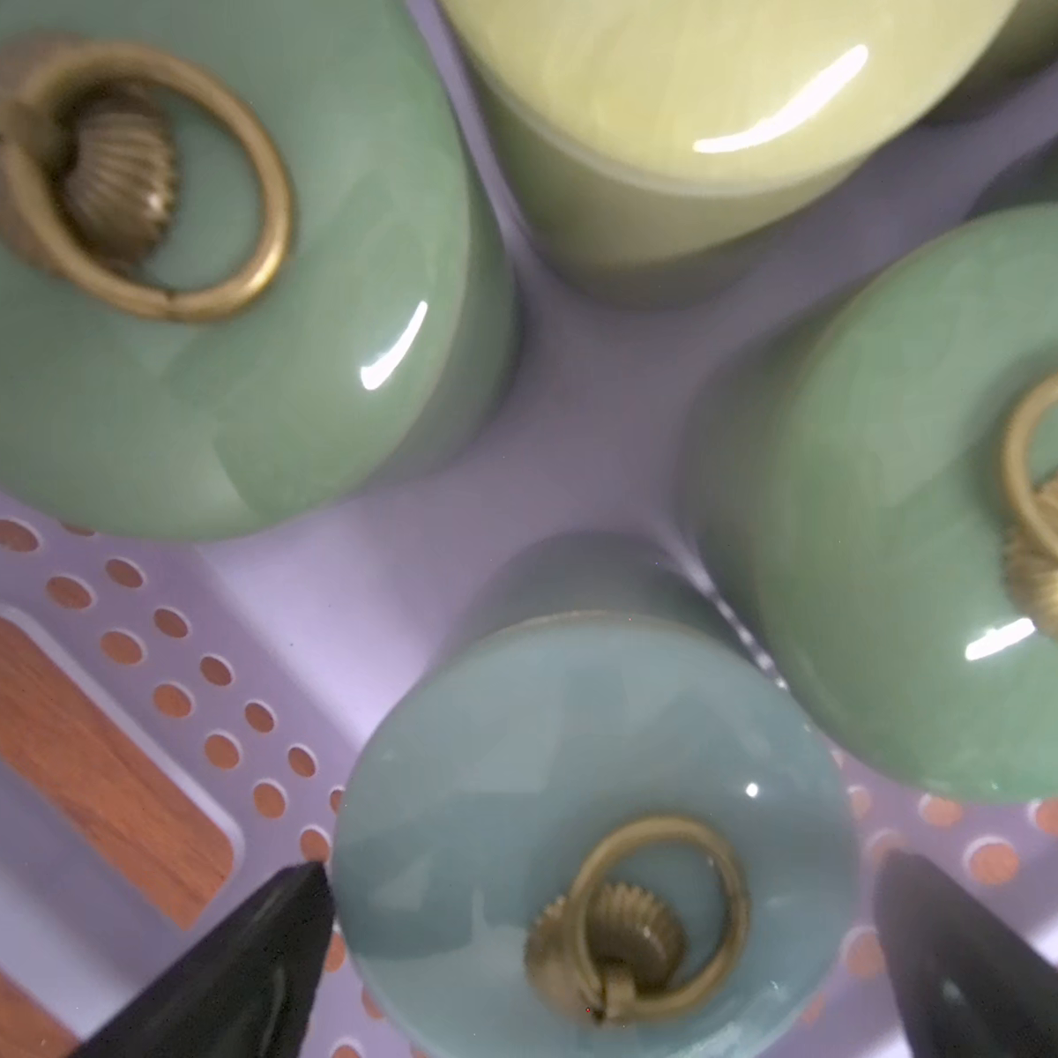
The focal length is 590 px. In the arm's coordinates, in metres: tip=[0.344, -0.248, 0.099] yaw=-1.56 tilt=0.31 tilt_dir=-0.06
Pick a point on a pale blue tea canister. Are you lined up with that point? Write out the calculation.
Pale blue tea canister: pixel (592, 761)
Where the gripper would land: (609, 878)
Offset right in the image ≈ -0.003 m
Offset up in the image ≈ 0.024 m
Image right, in the arm's axes = (cos(yaw), sin(yaw)) = (cos(-1.56), sin(-1.56)) = (0.011, -1.000)
Image up, in the arm's axes = (-sin(yaw), cos(yaw)) = (1.000, 0.011)
Move = offset right × image right + offset up × image up = -0.003 × (0.011, -1.000) + 0.024 × (1.000, 0.011) = (0.024, 0.003) m
Target = tip + move = (0.344, -0.248) + (0.024, 0.003) = (0.368, -0.245) m
Length of the move = √(0.024² + 0.003²) = 0.024 m
Lined up (within 0.02 m)? 0.024 ≥ 0.02, so no
